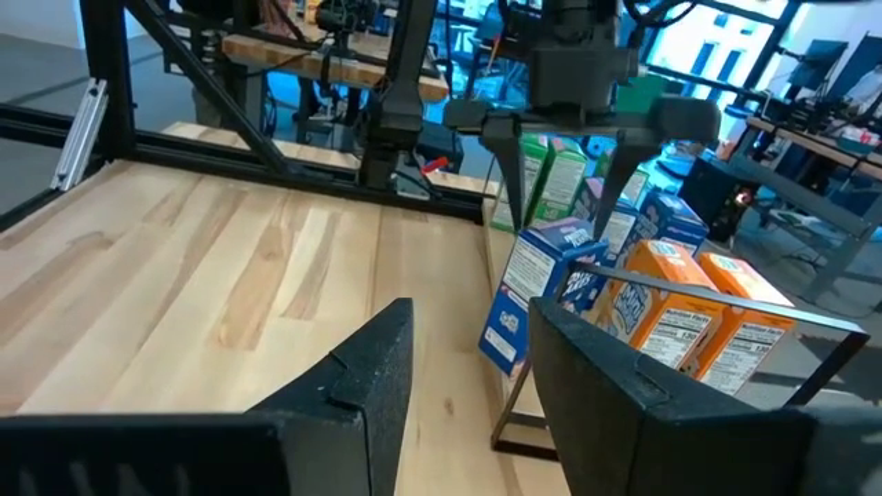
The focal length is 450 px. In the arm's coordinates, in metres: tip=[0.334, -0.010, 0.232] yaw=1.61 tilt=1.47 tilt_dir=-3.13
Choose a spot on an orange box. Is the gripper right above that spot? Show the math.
Orange box: at (659, 321)
Where the gripper would land: below the image
Gap right in the image ~ 0.174 m
Gap up in the image ~ 0.176 m
Image right, in the arm's axes = (cos(yaw), sin(yaw)) = (cos(1.61), sin(1.61)) = (-0.039, 0.999)
Image up, in the arm's axes = (-sin(yaw), cos(yaw)) = (-0.999, -0.039)
Move = gap right * image right + gap up * image up = 0.174 * (-0.039, 0.999) + 0.176 * (-0.999, -0.039) = (-0.183, 0.167) m
Target = tip + move = (0.334, -0.010) + (-0.183, 0.167) = (0.151, 0.157) m
Distance to move = sqrt((-0.183)**2 + 0.167**2) = 0.248 m
Lined up (within 0.02 m)? 0.248 >= 0.02, so no
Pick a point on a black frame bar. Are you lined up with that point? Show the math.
Black frame bar: at (510, 447)
Where the gripper would land: below the image
Gap right in the image ~ 0.100 m
Gap up in the image ~ 0.160 m
Image right, in the arm's axes = (cos(yaw), sin(yaw)) = (cos(1.61), sin(1.61)) = (-0.039, 0.999)
Image up, in the arm's axes = (-sin(yaw), cos(yaw)) = (-0.999, -0.039)
Move = gap right * image right + gap up * image up = 0.100 * (-0.039, 0.999) + 0.160 * (-0.999, -0.039) = (-0.164, 0.094) m
Target = tip + move = (0.334, -0.010) + (-0.164, 0.094) = (0.170, 0.084) m
Distance to move = sqrt((-0.164)**2 + 0.094**2) = 0.189 m
Lined up (within 0.02 m)? 0.189 >= 0.02, so no
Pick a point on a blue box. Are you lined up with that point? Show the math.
Blue box: at (556, 243)
Where the gripper would land: below the image
Gap right in the image ~ 0.090 m
Gap up in the image ~ 0.203 m
Image right, in the arm's axes = (cos(yaw), sin(yaw)) = (cos(1.61), sin(1.61)) = (-0.039, 0.999)
Image up, in the arm's axes = (-sin(yaw), cos(yaw)) = (-0.999, -0.039)
Move = gap right * image right + gap up * image up = 0.090 * (-0.039, 0.999) + 0.203 * (-0.999, -0.039) = (-0.206, 0.082) m
Target = tip + move = (0.334, -0.010) + (-0.206, 0.082) = (0.128, 0.072) m
Distance to move = sqrt((-0.206)**2 + 0.082**2) = 0.222 m
Lined up (within 0.02 m)? 0.222 >= 0.02, so no
